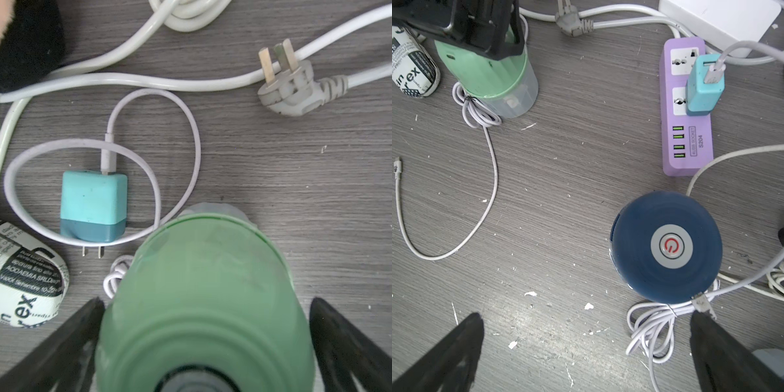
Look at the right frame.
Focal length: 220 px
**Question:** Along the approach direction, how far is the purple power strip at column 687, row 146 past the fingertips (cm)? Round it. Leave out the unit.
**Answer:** 19

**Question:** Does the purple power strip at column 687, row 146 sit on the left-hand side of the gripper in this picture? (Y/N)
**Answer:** N.

